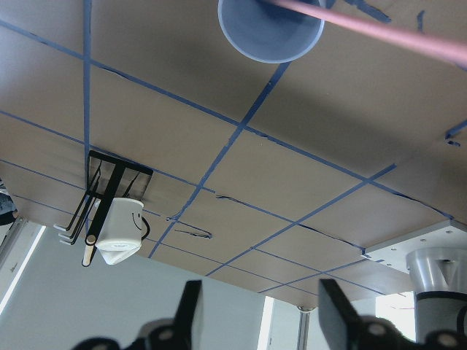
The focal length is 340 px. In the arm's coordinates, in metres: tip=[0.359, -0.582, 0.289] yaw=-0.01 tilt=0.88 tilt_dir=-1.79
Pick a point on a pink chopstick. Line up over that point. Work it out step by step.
Pink chopstick: at (448, 50)
Going straight down, the gripper lands at: (305, 54)
Offset right in the image ≈ 0.096 m
Offset up in the image ≈ 0.019 m
Image right, in the arm's axes = (cos(yaw), sin(yaw)) = (cos(-0.01), sin(-0.01)) = (1.000, -0.010)
Image up, in the arm's axes = (-sin(yaw), cos(yaw)) = (0.010, 1.000)
Move = offset right · image right + offset up · image up = 0.096 · (1.000, -0.010) + 0.019 · (0.010, 1.000) = (0.096, 0.018) m
Target = tip + move = (0.359, -0.582) + (0.096, 0.018) = (0.455, -0.564) m
Length of the move = √(0.096² + 0.018²) = 0.098 m
Already lined up (within 0.02 m)? 0.098 ≥ 0.02, so no
